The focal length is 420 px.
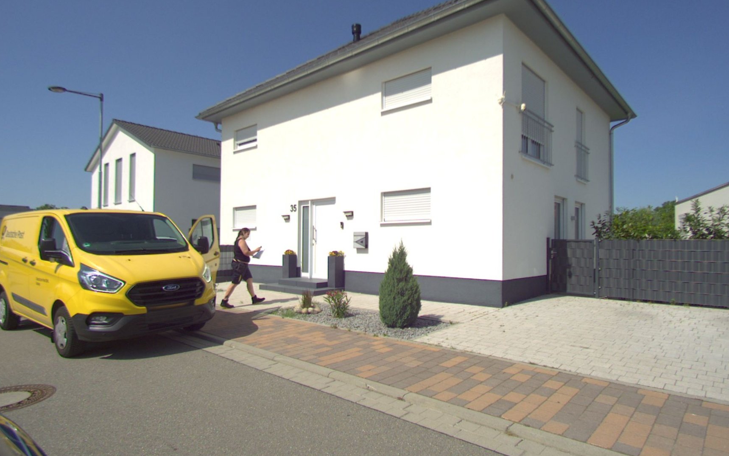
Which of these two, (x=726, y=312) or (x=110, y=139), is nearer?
(x=726, y=312)

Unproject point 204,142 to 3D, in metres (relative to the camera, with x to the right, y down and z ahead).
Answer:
(-9.49, -4.93, 24.93)

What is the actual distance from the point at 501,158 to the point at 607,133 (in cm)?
867

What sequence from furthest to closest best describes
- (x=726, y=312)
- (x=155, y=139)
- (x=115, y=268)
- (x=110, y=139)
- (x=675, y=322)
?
1. (x=110, y=139)
2. (x=155, y=139)
3. (x=726, y=312)
4. (x=675, y=322)
5. (x=115, y=268)

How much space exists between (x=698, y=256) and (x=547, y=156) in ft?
11.8

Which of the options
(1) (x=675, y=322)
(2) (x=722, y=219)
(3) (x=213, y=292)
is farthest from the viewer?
(2) (x=722, y=219)

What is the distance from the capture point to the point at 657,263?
28.1ft

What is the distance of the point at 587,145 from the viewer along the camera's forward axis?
41.8 ft

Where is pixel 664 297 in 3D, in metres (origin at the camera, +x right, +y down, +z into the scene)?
(5.90, 1.32, 8.43)

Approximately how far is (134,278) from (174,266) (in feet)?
2.06

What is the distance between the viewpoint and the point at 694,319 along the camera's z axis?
6894mm

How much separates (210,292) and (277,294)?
480 cm

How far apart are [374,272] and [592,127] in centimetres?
843

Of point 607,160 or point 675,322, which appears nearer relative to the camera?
point 675,322

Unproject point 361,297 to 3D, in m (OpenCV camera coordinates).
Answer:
(-0.08, 1.61, 10.11)

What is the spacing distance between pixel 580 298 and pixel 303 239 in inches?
287

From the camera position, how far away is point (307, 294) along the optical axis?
10329 mm

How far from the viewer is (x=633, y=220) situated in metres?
9.48

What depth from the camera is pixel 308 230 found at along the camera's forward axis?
1252 cm

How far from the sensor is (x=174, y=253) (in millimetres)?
6116

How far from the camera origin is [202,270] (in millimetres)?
6093

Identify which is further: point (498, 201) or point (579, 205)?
point (579, 205)

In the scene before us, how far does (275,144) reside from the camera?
13194mm
